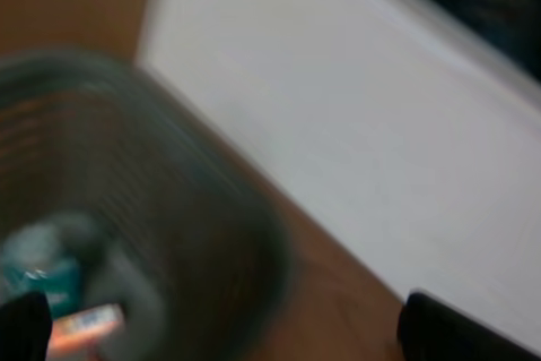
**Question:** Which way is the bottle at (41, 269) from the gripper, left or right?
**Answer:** left

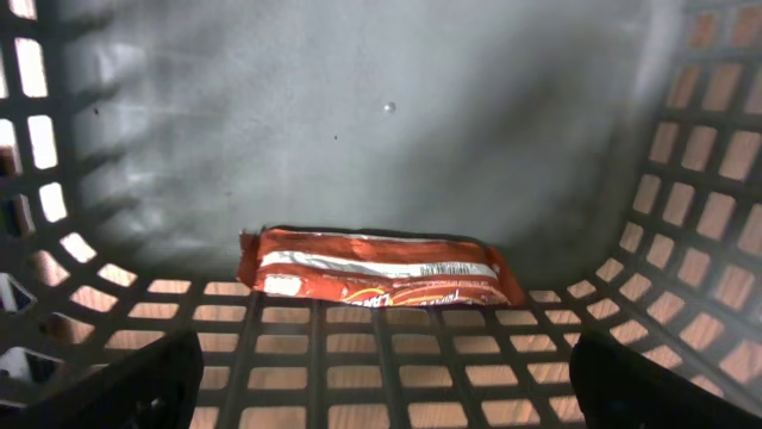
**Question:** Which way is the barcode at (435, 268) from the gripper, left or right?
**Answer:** right

